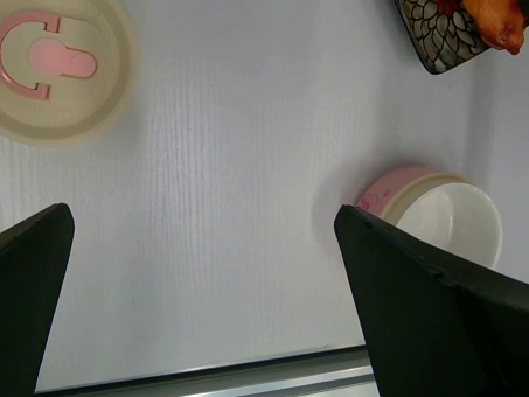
> Say whether the lid near 43,48 is less than 8.2 centimeters from the pincer tips.
No.
